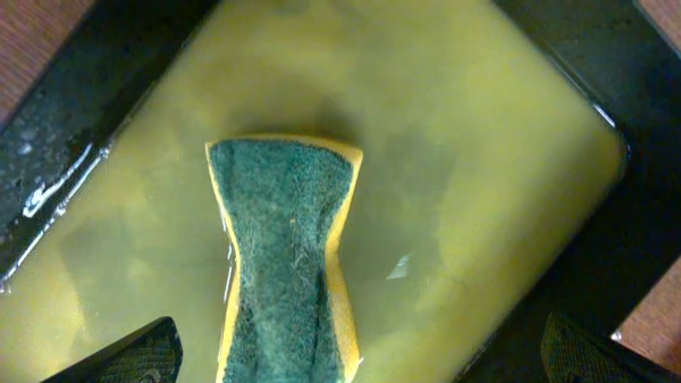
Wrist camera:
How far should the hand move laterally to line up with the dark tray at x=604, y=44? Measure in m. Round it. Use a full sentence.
The TCP must translate sideways to align with the dark tray, by 0.09 metres right.
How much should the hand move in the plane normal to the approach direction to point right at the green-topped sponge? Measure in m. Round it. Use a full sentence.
In the wrist camera view, aligning the jaws with the green-topped sponge takes a move of 0.02 metres left and 0.03 metres up.
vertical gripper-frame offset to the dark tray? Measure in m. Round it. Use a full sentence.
Relative to where the jaws point in the wrist view, the dark tray is 0.07 metres up.
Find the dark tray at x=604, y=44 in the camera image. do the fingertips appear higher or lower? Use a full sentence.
In the camera image, the fingertips appear lower than the dark tray at x=604, y=44.
